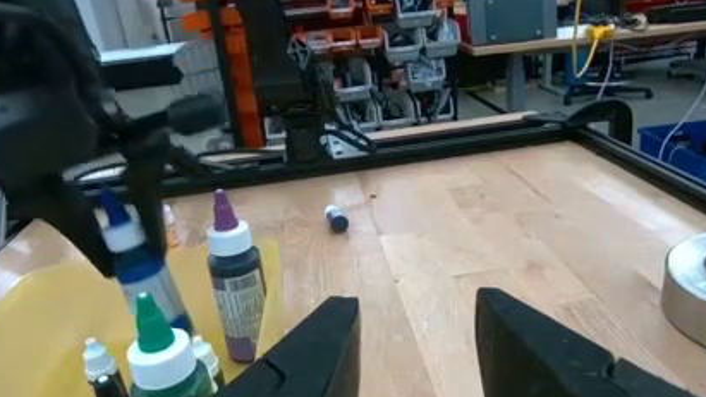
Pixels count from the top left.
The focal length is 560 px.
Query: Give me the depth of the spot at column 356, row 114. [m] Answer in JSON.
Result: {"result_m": 2.45}
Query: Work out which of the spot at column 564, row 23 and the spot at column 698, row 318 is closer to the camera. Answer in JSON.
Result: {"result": "spot at column 698, row 318"}
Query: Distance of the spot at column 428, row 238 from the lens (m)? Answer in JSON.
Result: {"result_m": 0.53}
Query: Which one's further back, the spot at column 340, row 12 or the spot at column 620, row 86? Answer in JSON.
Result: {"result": "spot at column 620, row 86"}
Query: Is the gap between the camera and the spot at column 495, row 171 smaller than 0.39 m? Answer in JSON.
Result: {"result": false}
